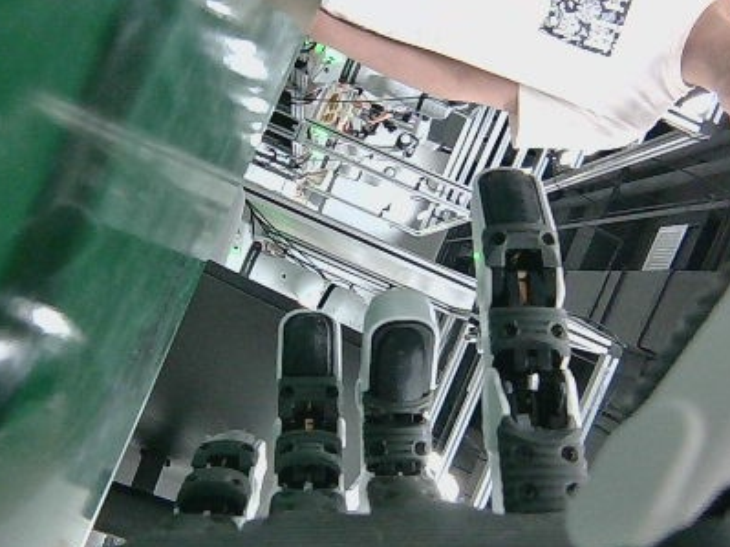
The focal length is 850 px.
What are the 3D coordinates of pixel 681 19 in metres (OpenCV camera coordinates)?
(0.489, -0.394, 1.344)

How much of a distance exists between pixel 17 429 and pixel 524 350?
0.349 feet

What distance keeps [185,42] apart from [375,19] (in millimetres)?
1304

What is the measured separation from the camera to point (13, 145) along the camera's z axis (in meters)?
0.08

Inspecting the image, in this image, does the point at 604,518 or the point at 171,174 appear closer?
the point at 604,518

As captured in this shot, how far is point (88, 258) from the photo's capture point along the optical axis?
120mm

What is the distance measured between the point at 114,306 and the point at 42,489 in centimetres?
4.8

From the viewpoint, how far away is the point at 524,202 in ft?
0.66

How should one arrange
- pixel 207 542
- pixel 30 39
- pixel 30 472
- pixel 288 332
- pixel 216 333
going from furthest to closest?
1. pixel 216 333
2. pixel 288 332
3. pixel 30 472
4. pixel 207 542
5. pixel 30 39

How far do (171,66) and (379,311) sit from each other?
11.6 cm

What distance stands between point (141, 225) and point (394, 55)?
1.33 metres

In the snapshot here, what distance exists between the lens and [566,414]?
181 mm

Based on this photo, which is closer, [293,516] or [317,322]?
[293,516]

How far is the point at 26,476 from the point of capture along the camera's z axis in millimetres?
147

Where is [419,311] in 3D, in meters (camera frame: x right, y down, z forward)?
(0.014, 0.010, 0.223)

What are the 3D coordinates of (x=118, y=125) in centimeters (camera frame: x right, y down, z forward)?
(-3.1, -1.9, 10.6)

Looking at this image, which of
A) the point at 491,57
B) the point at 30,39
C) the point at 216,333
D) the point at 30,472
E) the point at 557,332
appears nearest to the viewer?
the point at 30,39

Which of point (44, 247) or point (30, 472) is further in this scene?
point (30, 472)

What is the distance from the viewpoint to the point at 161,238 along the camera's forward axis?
7.60 inches

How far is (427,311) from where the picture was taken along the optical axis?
22.4cm

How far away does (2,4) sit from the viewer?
0.06 metres

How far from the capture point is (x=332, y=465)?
21.1 cm

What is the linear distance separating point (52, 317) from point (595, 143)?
143.3 cm
